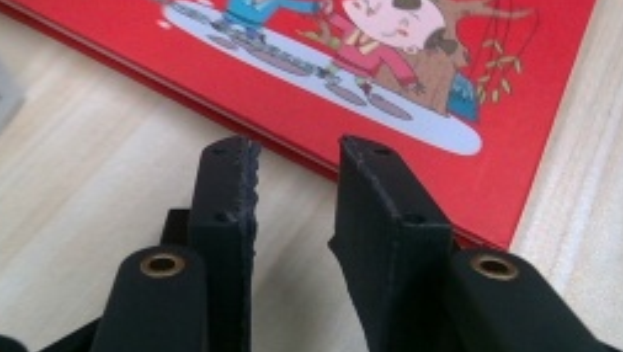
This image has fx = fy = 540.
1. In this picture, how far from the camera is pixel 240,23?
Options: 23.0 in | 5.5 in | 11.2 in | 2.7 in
5.5 in
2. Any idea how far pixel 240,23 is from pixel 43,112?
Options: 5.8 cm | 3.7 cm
5.8 cm
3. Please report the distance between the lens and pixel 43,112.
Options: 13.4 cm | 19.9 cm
13.4 cm
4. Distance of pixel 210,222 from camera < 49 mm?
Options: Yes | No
No
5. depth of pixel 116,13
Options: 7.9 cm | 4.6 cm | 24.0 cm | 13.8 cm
13.8 cm
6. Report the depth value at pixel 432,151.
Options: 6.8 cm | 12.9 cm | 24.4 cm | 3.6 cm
12.9 cm
